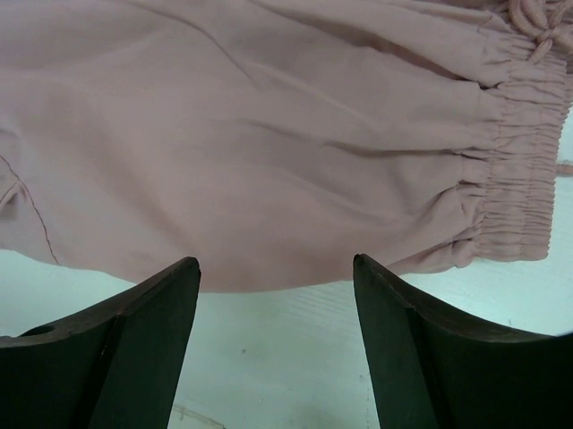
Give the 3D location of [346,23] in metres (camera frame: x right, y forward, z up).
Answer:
(0.030, 0.180, 0.100)

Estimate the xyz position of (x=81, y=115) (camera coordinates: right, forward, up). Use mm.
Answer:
(-140, 236, 68)

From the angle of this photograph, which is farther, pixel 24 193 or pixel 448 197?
pixel 24 193

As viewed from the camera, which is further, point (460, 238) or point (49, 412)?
point (460, 238)

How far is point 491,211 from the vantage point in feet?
0.668

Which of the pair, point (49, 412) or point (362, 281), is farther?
point (362, 281)

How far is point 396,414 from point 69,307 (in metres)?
0.301

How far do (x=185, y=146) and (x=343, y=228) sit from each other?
0.376 ft

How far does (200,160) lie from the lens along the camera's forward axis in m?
0.231

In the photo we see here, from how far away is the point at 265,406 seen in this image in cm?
27.2

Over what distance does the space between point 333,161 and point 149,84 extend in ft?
0.417

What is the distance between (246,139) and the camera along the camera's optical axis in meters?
0.221

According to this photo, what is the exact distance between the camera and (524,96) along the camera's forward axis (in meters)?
0.185

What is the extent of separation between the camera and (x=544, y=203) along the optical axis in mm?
199

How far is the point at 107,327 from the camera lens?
0.077 m

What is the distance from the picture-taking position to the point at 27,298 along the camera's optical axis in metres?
0.309

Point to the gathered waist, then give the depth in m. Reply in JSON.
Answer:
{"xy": [515, 179], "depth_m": 0.196}

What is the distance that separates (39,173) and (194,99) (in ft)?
0.414
